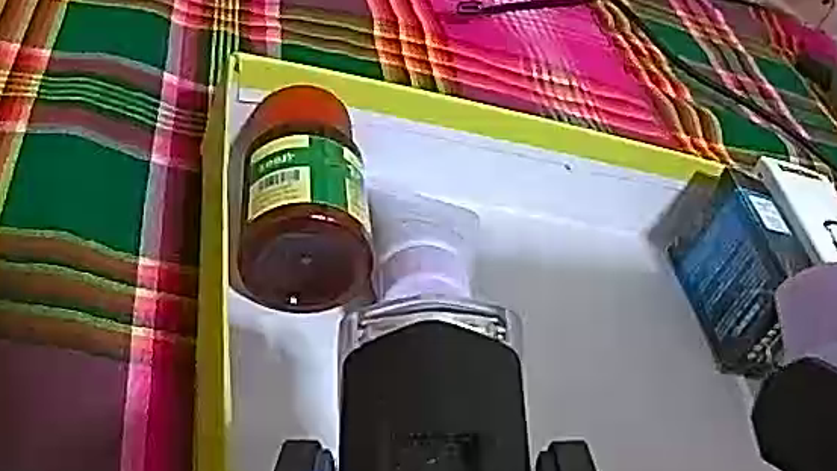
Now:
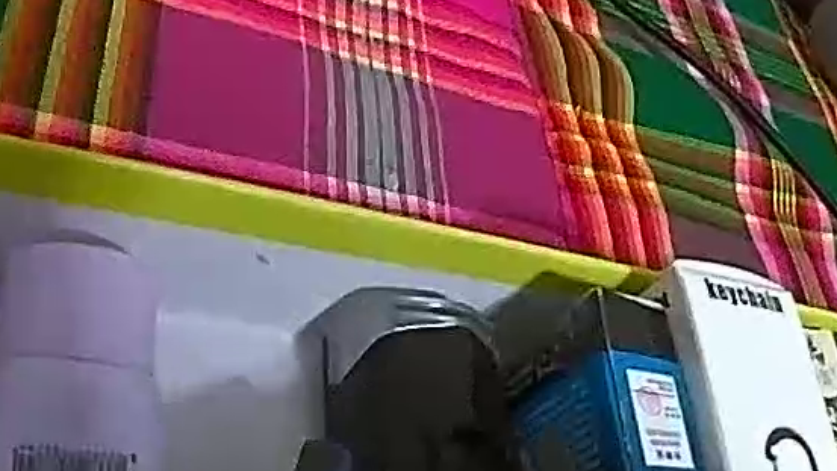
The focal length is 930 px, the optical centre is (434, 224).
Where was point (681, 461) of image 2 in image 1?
[783, 230]
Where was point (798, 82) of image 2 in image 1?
[827, 125]
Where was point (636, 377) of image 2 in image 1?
[753, 198]
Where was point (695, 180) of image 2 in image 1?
hidden
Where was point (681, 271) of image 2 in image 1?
[765, 159]
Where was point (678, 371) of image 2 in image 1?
[773, 200]
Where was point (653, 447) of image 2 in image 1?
[768, 222]
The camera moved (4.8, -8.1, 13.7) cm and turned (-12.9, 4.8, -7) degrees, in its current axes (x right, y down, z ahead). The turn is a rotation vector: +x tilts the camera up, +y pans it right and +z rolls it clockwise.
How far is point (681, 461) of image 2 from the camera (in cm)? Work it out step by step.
Match in image 1: (783, 230)
Lens distortion: too large to triangulate
Depth ≈ 12.8 cm
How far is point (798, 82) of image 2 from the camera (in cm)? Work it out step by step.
Match in image 1: (827, 125)
Lens distortion: too large to triangulate
Depth ≈ 32.4 cm
